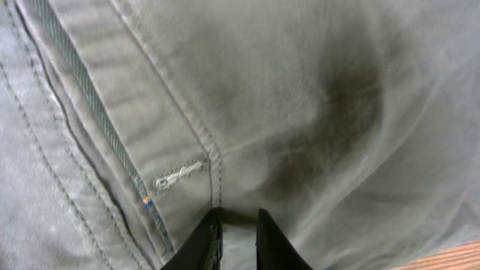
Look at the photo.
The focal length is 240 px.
**Question:** Need to align with the grey cloth @ (x=312, y=94): what's my horizontal and vertical correction, in cm?
**Answer:** 3.0 cm right, 4.4 cm up

**Question:** Along the gripper's forward direction, how far do the fingertips have left to the grey cloth @ (x=312, y=94), in cm?
**Answer:** 2.4 cm

